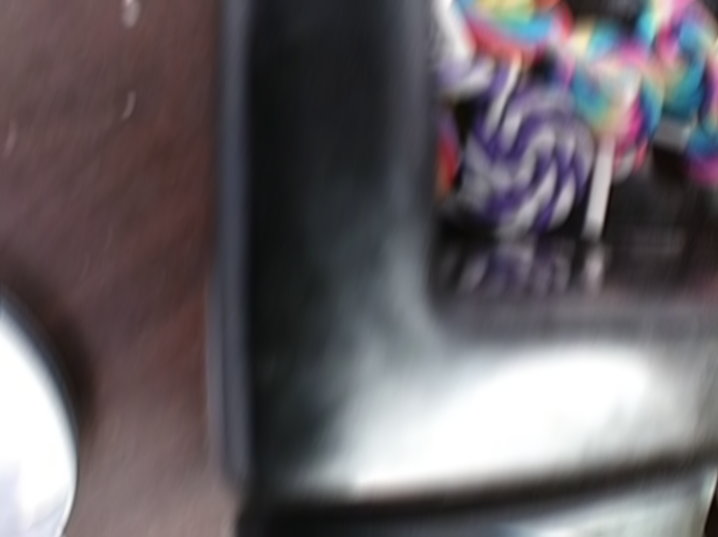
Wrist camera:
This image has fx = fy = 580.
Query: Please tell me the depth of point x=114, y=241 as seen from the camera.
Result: 120mm
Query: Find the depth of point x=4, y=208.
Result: 113mm
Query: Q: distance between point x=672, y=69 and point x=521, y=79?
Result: 38mm
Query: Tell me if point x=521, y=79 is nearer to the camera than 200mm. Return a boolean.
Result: true
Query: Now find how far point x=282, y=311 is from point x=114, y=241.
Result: 91mm
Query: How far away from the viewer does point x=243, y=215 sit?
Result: 44mm
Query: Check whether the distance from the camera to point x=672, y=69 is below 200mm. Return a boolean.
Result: true
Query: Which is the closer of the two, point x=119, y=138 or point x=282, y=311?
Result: point x=282, y=311
